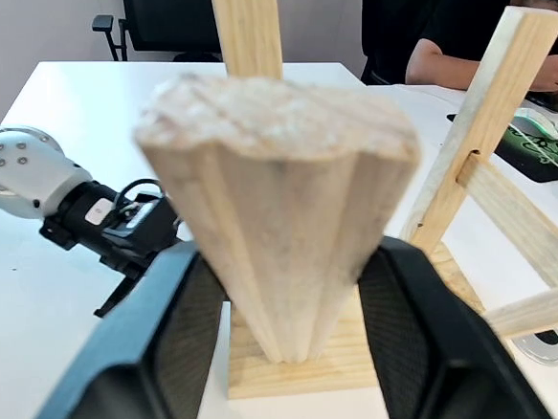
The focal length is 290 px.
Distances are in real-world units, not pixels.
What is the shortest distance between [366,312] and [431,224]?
0.188 metres

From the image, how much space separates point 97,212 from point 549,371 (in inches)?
14.93

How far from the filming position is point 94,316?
0.241 meters

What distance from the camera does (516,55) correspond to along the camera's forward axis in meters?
0.164

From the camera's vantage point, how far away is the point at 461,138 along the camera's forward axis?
199 millimetres

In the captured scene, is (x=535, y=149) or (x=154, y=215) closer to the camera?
(x=154, y=215)

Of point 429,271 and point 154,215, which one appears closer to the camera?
point 429,271

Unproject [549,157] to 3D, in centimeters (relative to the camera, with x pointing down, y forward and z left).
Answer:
(-8.8, 49.2, -45.7)

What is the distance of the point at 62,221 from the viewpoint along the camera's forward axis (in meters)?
0.221

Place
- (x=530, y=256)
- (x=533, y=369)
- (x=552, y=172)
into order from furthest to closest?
(x=552, y=172)
(x=533, y=369)
(x=530, y=256)

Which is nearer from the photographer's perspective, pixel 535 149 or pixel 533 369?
pixel 533 369

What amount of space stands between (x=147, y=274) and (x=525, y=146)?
0.651 meters

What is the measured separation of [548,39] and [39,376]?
392 millimetres

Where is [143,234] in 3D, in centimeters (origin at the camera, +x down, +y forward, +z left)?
(1.7, 19.4, 9.1)

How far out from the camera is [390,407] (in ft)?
0.222

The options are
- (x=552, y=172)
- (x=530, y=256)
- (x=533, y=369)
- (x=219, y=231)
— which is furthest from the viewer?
(x=552, y=172)

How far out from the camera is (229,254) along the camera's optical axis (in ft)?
0.235

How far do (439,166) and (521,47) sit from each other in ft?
0.265

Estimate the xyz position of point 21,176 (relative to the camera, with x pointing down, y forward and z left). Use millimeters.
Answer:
(-23, 211, 185)

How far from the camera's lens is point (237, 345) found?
0.724ft

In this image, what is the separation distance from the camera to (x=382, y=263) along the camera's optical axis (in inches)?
2.77

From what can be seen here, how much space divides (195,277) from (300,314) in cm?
4.7

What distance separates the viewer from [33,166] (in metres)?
0.216
